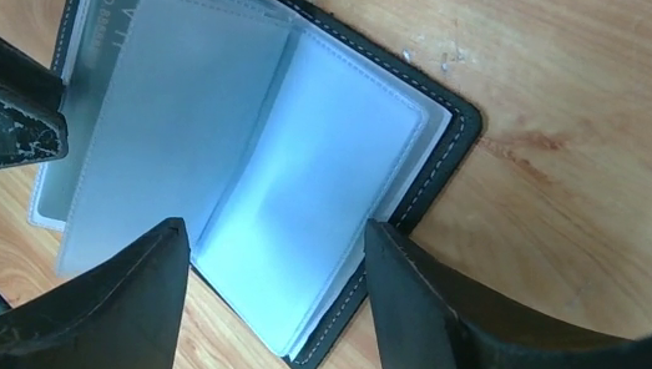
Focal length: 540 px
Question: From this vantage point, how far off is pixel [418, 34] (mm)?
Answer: 141

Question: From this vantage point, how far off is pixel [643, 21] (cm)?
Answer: 11.7

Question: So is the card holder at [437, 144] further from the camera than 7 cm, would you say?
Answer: Yep.

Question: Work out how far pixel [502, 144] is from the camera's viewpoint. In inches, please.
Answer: 5.4

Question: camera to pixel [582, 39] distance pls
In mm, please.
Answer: 123

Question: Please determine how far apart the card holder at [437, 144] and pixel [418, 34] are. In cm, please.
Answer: 2.9

